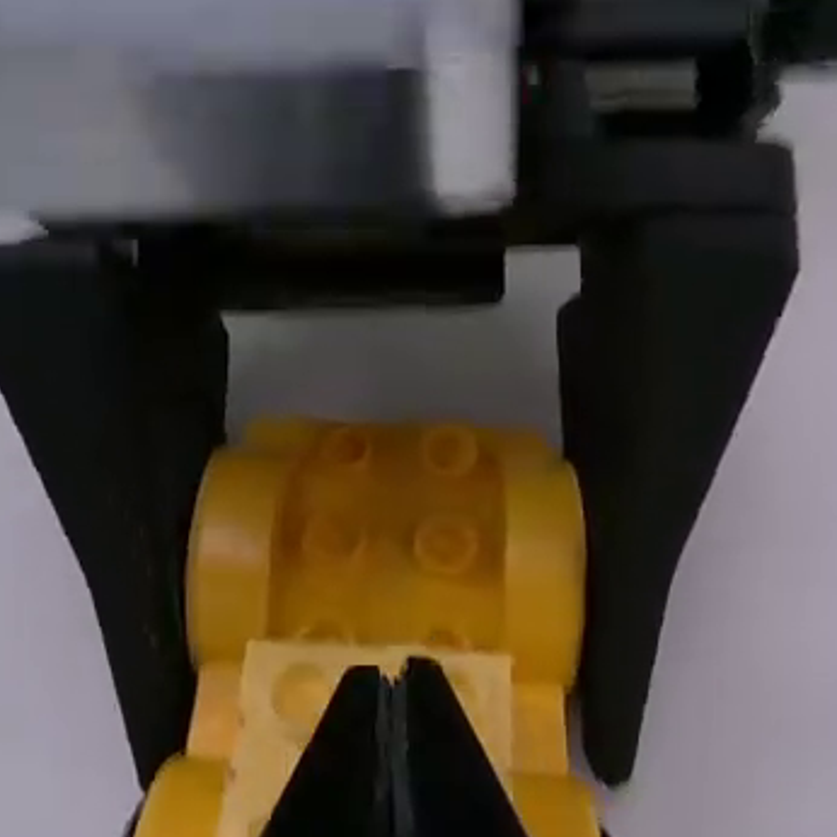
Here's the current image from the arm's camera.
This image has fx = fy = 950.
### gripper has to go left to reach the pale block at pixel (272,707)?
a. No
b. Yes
b

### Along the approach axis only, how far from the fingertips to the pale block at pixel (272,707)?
0.5 inches

